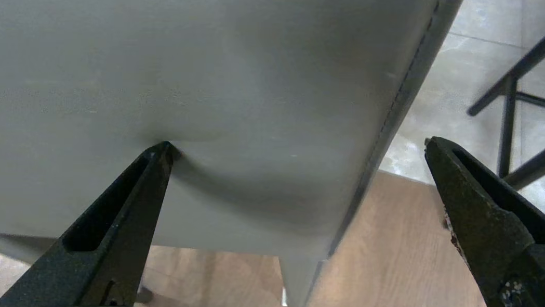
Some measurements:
Question: What distance separates the spot at pixel (249, 281) from the camera?
(A) 268 millimetres
(B) 449 millimetres
(C) 160 millimetres
(D) 754 millimetres
Answer: D

Question: Farther one, the spot at pixel (541, 87) or the spot at pixel (420, 229)?
(A) the spot at pixel (541, 87)
(B) the spot at pixel (420, 229)
Answer: A

Question: depth of the spot at pixel (539, 129)
(A) 3862 millimetres
(B) 931 millimetres
(C) 2404 millimetres
(D) 1496 millimetres
Answer: B

Question: Where along the depth axis is the spot at pixel (402, 145), counting from the camera?
(A) 917 millimetres
(B) 387 millimetres
(C) 596 millimetres
Answer: A

Question: I'm trying to figure out if the spot at pixel (366, 229) or the spot at pixel (478, 44) is closer to the camera. Which?
(A) the spot at pixel (366, 229)
(B) the spot at pixel (478, 44)
Answer: A

Question: What is the direct line distance between the spot at pixel (249, 281) and the spot at pixel (366, 229)?
(A) 303 millimetres
(B) 118 millimetres
(C) 189 millimetres
Answer: A

